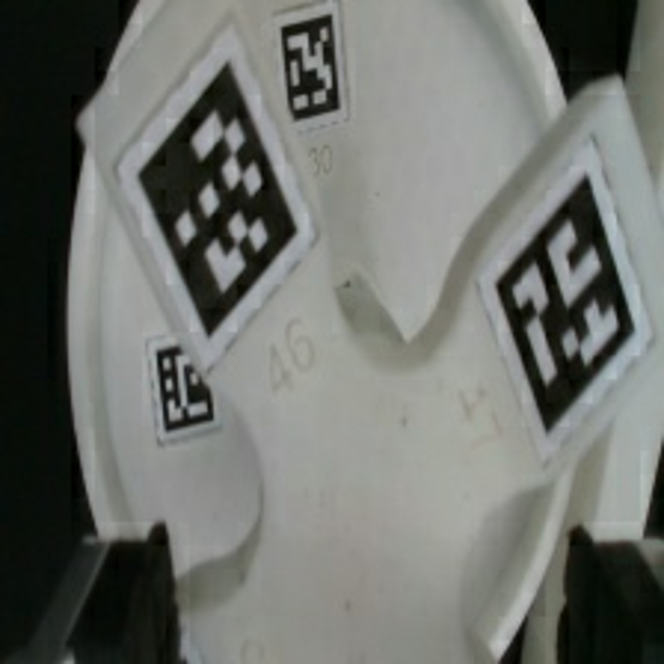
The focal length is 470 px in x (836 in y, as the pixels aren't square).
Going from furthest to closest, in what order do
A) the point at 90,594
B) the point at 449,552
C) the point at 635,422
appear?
the point at 635,422
the point at 449,552
the point at 90,594

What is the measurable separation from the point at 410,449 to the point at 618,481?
0.462 feet

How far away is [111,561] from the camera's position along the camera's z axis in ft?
0.238

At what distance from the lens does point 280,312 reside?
0.272 feet

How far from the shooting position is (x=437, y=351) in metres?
0.085

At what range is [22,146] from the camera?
0.187 meters

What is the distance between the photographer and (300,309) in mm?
83

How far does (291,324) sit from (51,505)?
17.1 cm

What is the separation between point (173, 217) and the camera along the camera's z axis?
0.264ft

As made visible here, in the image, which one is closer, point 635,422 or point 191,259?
point 191,259

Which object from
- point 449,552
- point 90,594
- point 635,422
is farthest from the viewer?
point 635,422

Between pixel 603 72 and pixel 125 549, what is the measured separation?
20.1cm

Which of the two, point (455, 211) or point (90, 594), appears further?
point (455, 211)

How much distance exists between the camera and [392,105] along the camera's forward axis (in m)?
0.188

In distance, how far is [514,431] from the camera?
0.286ft

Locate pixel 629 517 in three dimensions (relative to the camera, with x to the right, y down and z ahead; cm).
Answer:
(11.7, 4.3, 18.8)

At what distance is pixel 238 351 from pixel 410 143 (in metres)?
0.125

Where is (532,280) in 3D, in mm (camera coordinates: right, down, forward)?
(35, -5, 84)

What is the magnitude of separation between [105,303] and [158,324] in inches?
0.79

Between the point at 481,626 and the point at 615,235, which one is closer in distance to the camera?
the point at 615,235

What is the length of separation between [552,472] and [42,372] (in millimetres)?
196

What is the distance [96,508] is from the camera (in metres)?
0.187

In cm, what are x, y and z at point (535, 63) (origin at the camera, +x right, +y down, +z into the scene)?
(7.6, -5.7, 18.0)
